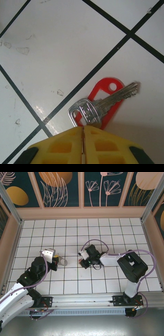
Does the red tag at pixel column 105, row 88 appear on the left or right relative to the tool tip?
right

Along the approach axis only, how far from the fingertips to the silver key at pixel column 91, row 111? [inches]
0.4

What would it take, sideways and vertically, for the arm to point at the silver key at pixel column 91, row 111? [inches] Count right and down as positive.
(0.2, -0.4)

